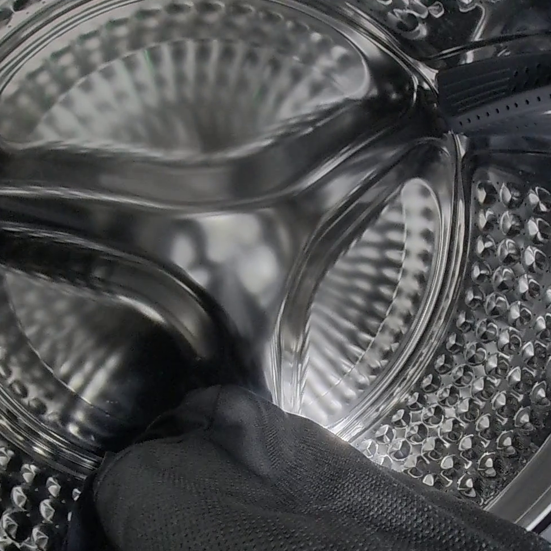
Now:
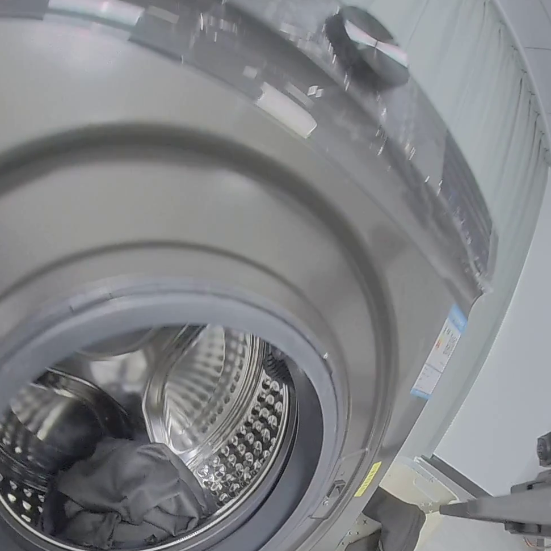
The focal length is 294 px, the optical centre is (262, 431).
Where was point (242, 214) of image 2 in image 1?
out of view
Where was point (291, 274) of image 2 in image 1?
out of view
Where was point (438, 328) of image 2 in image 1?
out of view
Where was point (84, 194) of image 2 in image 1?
out of view
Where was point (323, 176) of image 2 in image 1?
out of view
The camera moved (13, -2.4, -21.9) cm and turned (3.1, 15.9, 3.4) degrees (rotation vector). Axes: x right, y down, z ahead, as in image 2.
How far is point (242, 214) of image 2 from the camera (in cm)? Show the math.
Same point in image 1: out of view, so can't triangulate
Depth by eye: about 13.6 cm
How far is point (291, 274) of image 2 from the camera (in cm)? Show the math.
Same point in image 1: out of view, so can't triangulate
Depth by eye: about 17.3 cm
